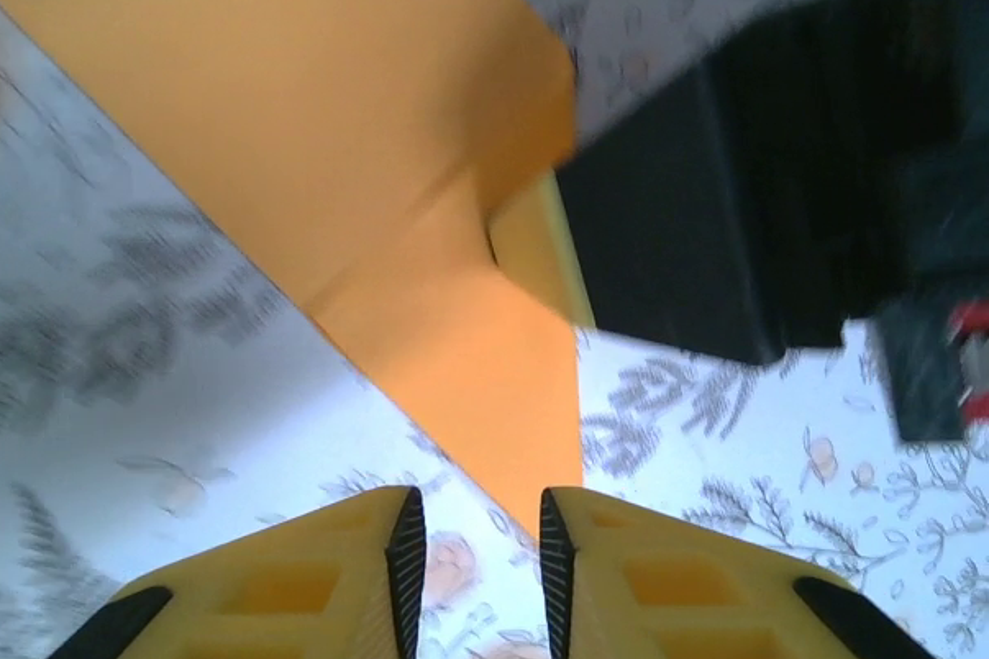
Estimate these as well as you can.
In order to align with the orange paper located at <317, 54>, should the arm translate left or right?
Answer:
Left.
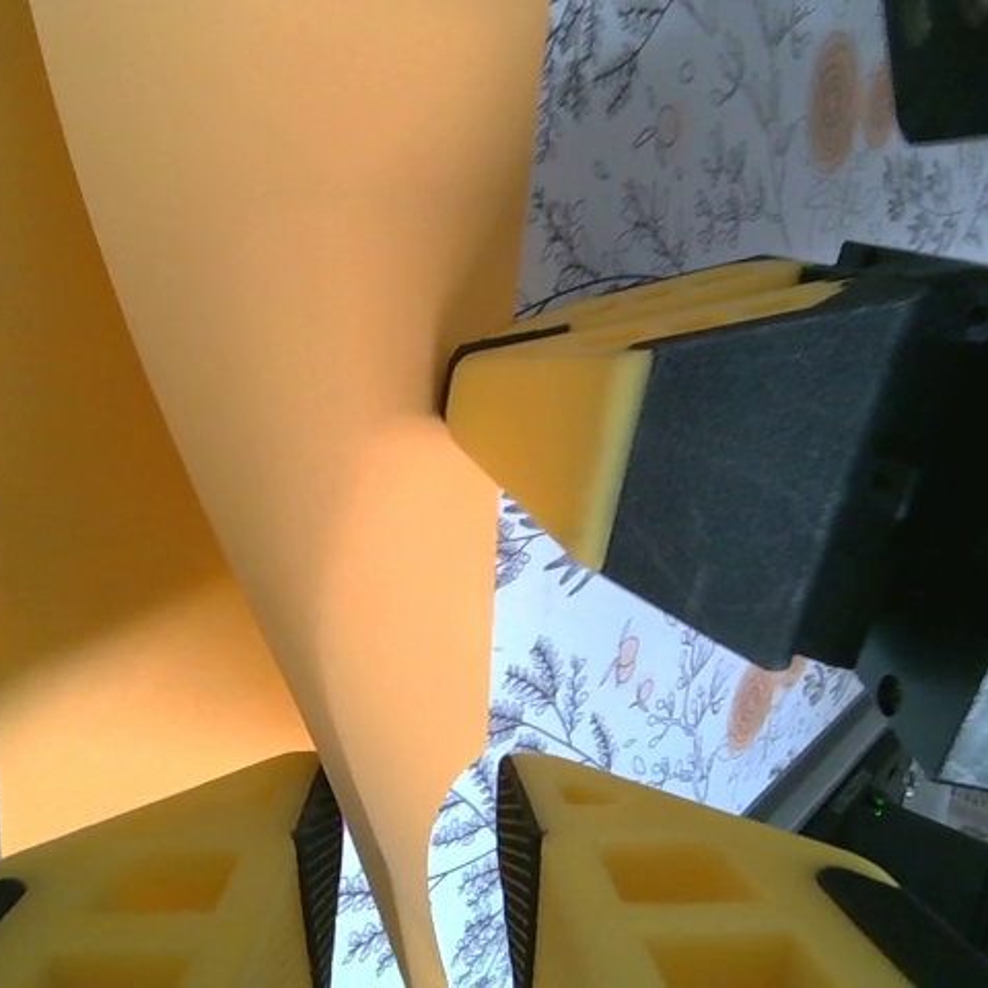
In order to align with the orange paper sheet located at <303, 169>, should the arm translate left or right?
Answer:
Left.
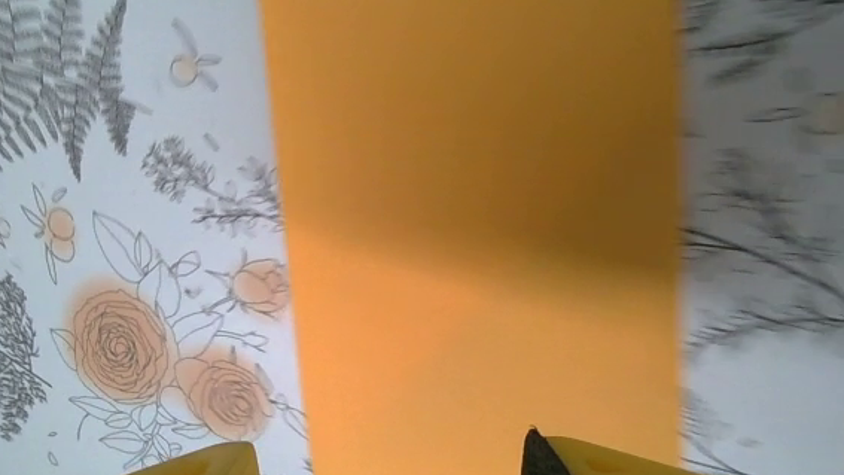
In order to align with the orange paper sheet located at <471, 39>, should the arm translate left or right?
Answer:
Right.
